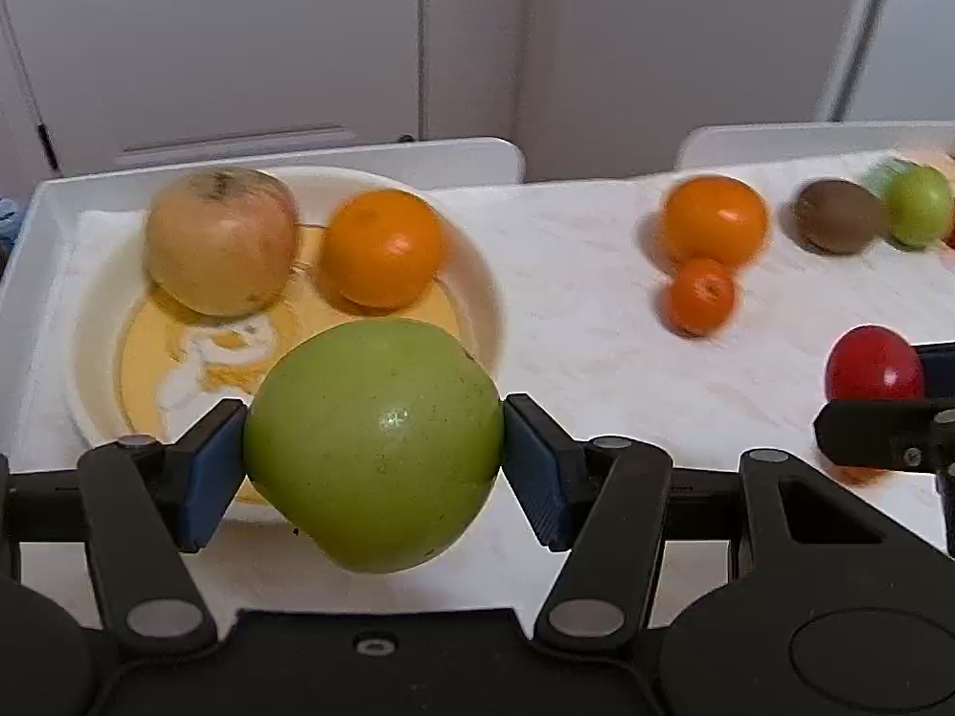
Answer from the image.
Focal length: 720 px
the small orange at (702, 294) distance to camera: 314 mm
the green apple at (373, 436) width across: 49 mm
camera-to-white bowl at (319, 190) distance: 374 mm
